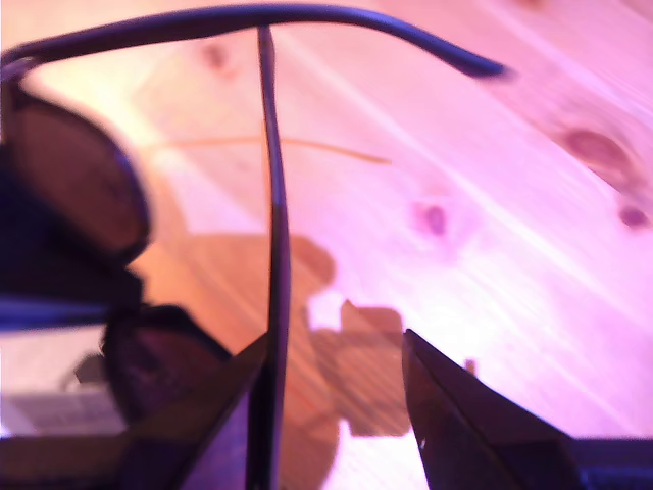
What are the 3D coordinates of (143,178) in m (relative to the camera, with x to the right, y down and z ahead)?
(-0.103, -0.038, 0.251)

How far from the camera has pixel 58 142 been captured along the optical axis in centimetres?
14.0

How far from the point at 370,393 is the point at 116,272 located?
0.139 metres

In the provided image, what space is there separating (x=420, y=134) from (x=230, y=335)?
0.148 metres

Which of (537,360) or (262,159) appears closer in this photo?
(537,360)

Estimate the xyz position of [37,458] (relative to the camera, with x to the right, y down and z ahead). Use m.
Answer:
(-0.034, 0.025, 0.054)

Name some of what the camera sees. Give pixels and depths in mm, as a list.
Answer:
- table (489, 255): 241 mm

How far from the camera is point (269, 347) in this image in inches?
4.59

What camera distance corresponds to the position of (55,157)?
138 millimetres

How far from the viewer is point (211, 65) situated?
0.861 ft

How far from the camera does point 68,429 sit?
0.226 m

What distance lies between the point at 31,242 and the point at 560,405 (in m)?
0.231

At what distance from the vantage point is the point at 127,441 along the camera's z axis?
0.057 metres

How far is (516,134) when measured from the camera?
25.3cm

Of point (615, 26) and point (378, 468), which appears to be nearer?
point (378, 468)

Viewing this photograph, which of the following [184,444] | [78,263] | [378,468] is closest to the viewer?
[184,444]

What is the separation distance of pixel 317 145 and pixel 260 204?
45 millimetres

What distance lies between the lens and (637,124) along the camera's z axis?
25.3cm
